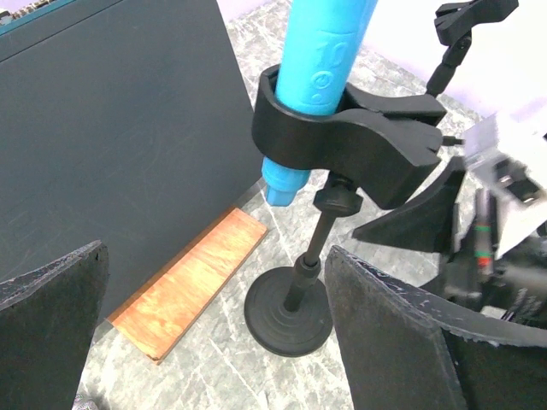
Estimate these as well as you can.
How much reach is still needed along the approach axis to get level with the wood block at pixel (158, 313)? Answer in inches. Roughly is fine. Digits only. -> 4
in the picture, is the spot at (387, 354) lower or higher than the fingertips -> lower
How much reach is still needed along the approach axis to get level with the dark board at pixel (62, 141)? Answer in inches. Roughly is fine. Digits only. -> 7
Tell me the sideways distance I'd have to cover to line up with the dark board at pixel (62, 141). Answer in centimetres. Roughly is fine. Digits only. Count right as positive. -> -15
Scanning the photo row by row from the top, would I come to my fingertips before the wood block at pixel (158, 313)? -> yes
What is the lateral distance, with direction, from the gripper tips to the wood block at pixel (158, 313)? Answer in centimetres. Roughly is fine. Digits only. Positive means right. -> -8
